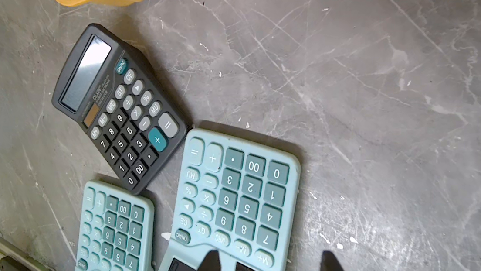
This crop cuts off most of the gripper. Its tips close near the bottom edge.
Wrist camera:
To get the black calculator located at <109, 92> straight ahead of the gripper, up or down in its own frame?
down
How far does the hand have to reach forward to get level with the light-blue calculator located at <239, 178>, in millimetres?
about 141 millimetres
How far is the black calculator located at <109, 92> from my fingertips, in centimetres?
about 29.2 centimetres
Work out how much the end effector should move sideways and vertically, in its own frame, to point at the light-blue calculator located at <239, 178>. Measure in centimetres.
left: 2.2 centimetres, then down: 8.7 centimetres
